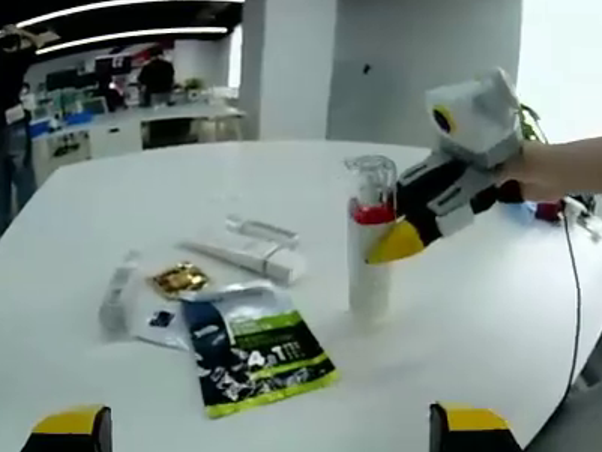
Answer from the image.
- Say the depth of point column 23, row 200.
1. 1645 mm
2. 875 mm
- 1. 1645 mm
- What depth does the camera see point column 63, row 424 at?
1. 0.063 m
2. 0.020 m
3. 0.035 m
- 1. 0.063 m
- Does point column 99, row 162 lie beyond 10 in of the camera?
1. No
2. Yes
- 2. Yes
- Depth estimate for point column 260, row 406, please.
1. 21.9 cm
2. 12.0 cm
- 1. 21.9 cm
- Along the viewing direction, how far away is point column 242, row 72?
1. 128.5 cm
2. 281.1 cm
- 2. 281.1 cm
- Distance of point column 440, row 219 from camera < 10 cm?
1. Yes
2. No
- 2. No
